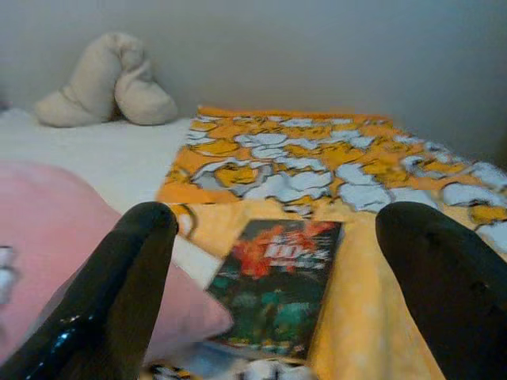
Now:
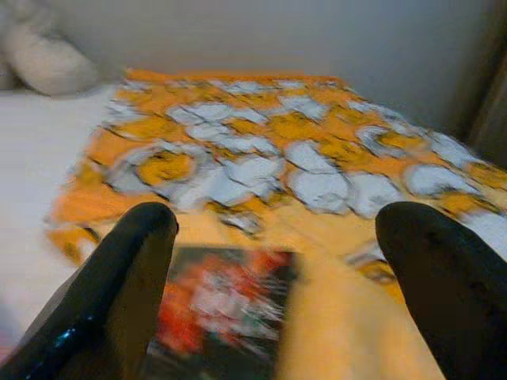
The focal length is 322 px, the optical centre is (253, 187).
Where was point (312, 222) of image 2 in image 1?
[356, 217]
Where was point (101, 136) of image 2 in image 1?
[184, 153]
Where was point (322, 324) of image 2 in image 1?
[360, 254]
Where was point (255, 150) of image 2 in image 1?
[309, 167]
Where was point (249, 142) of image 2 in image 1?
[303, 162]
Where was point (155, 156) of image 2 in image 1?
[228, 168]
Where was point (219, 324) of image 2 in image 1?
[284, 262]
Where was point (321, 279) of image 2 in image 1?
[361, 232]
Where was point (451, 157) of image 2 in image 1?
[491, 182]
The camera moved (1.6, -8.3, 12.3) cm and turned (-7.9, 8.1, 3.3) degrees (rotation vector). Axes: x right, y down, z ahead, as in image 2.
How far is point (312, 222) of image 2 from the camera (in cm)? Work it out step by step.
Same point in image 1: (356, 217)
Lens distortion: small
Without the rotation = (356, 217) rotated by (7.9, -8.1, -3.3) degrees = (308, 168)
Disparity in y = 168 − 222 = -54 px
Pixels from centre = 168 − 187 = -19 px
Depth = (focal length × move down − pixels from centre × move ahead) / disparity = (322 × (-8.3) − (-19) × 12.3) / (-54) = (-2672.6 − (-233.7)) / (-54) = -2438.9 / (-54) = 45.2 cm
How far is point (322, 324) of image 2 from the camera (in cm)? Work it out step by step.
Same point in image 1: (360, 254)
Lens distortion: small
Without the rotation = (360, 254) rotated by (7.9, -8.1, -3.3) degrees = (312, 202)
Disparity in y = 202 − 324 = -122 px
Pixels from centre = 202 − 187 = 15 px
Depth = (focal length × move down − pixels from centre × move ahead) / disparity = (322 × (-8.3) − 15 × 12.3) / (-122) = (-2672.6 − 184.5) / (-122) = -2857.1 / (-122) = 23.4 cm
